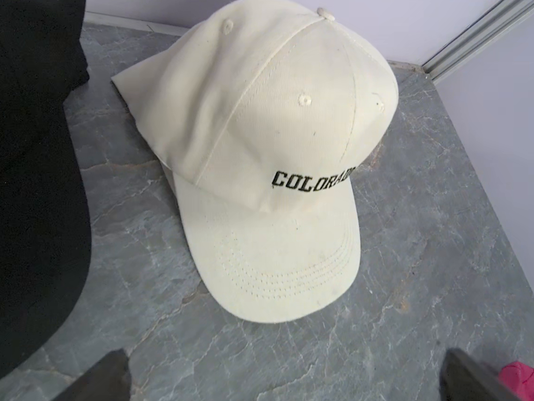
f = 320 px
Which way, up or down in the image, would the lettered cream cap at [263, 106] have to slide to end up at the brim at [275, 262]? down
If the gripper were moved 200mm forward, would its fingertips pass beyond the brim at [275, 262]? Yes
